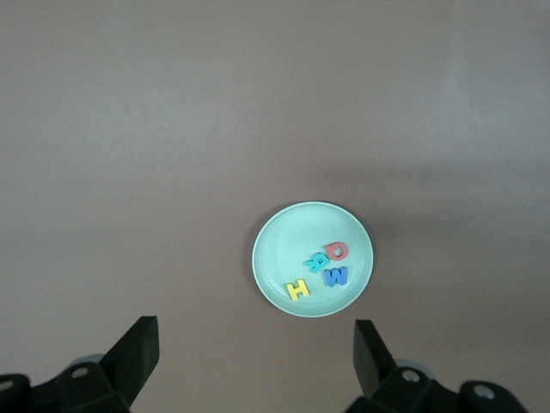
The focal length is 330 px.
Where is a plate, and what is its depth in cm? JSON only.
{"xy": [318, 287], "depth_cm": 57.7}
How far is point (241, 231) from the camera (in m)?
0.562
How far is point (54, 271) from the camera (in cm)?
56.7
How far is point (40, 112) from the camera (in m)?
0.518
